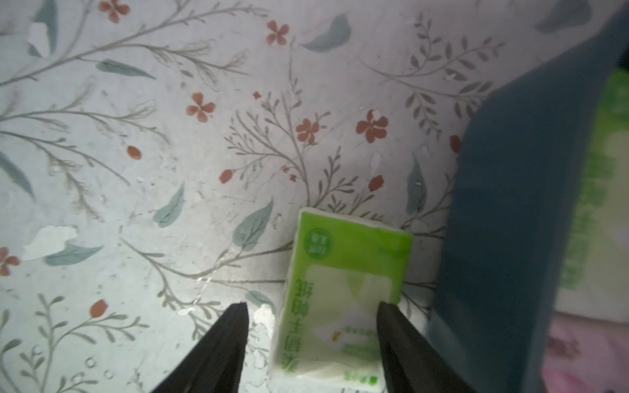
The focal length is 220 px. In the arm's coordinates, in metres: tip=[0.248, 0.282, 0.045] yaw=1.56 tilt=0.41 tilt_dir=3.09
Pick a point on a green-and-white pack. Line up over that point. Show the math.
Green-and-white pack: at (350, 252)
Spot straight below the gripper: (312, 315)
Gap right in the picture ≈ 0.017 m
Gap up in the picture ≈ 0.026 m
Picture right, in the arm's axes = (cos(yaw), sin(yaw)) = (cos(1.56), sin(1.56)) = (0.011, 1.000)
Picture up, in the arm's axes = (-sin(yaw), cos(yaw)) = (-1.000, 0.011)
Move = gap right · picture right + gap up · picture up = 0.017 · (0.011, 1.000) + 0.026 · (-1.000, 0.011) = (-0.026, 0.017) m
New position = tip + move = (0.248, 0.282) + (-0.026, 0.017) = (0.222, 0.299) m
Distance to move = √((-0.026)² + 0.017²) = 0.031 m
Lined up before the move (within 0.02 m)? 0.031 ≥ 0.02, so no
